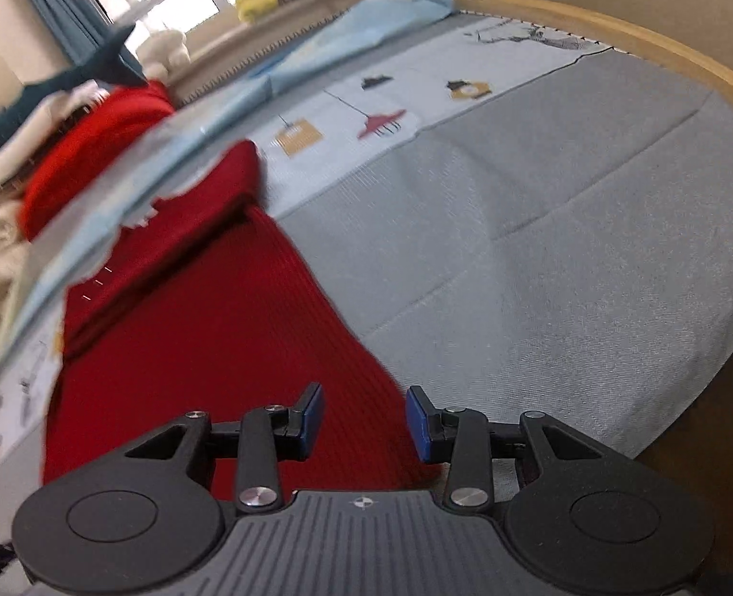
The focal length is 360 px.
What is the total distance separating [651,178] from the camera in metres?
0.241

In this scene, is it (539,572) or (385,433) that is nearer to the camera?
(539,572)

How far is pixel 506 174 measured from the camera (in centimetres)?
30.8

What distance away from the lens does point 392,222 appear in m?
0.327

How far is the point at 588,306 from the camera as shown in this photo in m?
0.212

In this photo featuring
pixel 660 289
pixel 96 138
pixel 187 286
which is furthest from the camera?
pixel 96 138

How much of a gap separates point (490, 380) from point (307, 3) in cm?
145.4

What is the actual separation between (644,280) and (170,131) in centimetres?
98.6

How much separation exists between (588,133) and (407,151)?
20.6 cm

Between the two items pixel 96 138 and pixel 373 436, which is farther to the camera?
pixel 96 138

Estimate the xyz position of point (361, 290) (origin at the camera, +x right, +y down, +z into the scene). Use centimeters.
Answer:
(-0.4, -0.6, 29.5)

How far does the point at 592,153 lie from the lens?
0.282 meters

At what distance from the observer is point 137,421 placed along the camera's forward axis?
0.301 meters

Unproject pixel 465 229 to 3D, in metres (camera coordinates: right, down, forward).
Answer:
(0.083, -0.057, 0.289)

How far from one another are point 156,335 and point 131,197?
0.540 metres

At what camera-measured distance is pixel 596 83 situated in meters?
0.342

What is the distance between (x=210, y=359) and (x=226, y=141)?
1.705 ft

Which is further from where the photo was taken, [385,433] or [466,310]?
[466,310]

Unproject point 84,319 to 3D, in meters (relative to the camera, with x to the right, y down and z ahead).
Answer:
(-0.431, 0.029, 0.423)

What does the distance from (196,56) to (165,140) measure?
0.588 meters

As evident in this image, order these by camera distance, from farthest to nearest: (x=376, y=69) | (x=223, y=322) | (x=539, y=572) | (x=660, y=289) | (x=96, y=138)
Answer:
(x=96, y=138), (x=376, y=69), (x=223, y=322), (x=660, y=289), (x=539, y=572)

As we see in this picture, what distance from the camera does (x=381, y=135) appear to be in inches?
16.75

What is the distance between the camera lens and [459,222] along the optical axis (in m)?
0.296
